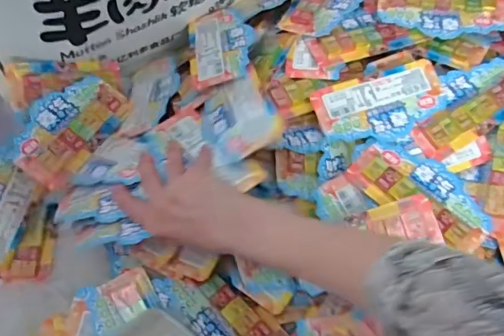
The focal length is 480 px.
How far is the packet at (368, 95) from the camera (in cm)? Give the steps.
Edge pixels: (317, 121), (440, 84)
Physical size: about 14.3 cm
Apparent size = sqrt((440 - 317)^2 + (121 - 84)^2) = 128 px
Distance from the camera = focal length * physical size / apparent size = 480 * 14.3 / 128 = 53.6 cm
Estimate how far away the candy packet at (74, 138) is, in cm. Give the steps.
Edge pixels: (102, 79), (28, 175)
Physical size: about 13.3 cm
Apparent size = sqrt((102 - 28)^2 + (175 - 79)^2) = 121 px
Distance from the camera = focal length * physical size / apparent size = 480 * 13.3 / 121 = 52.8 cm
